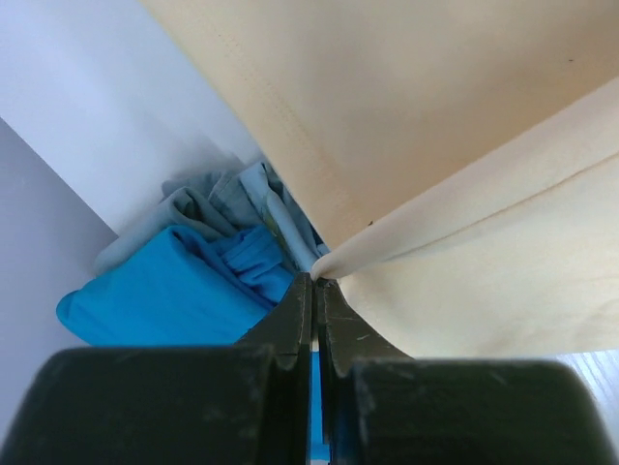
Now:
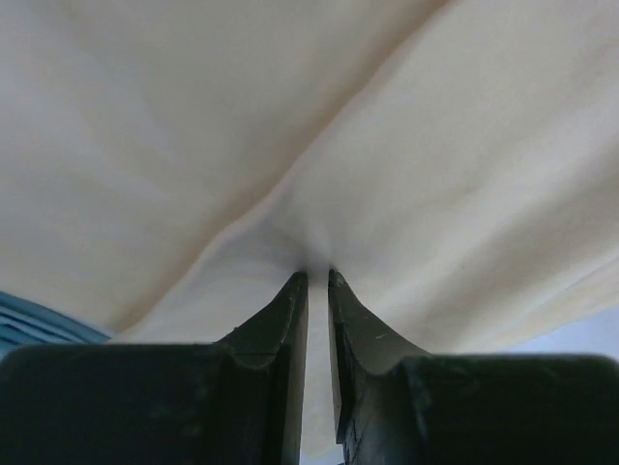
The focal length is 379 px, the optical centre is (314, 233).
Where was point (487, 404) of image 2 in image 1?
on the gripper
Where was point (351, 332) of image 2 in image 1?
on the gripper
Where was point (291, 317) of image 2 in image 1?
on the gripper
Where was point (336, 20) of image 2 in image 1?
out of view
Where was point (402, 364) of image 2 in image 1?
on the gripper
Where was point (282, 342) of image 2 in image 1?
on the gripper
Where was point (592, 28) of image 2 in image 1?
out of view
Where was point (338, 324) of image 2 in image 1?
on the gripper
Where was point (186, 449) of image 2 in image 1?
on the gripper
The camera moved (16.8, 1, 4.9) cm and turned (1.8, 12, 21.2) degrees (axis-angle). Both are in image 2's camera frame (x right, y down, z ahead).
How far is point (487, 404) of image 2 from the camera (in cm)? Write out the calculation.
In image 1: it moves with the camera, so can't triangulate
Estimated depth: about 3.1 cm
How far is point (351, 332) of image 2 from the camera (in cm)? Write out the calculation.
In image 1: it moves with the camera, so can't triangulate
Estimated depth: about 8.6 cm
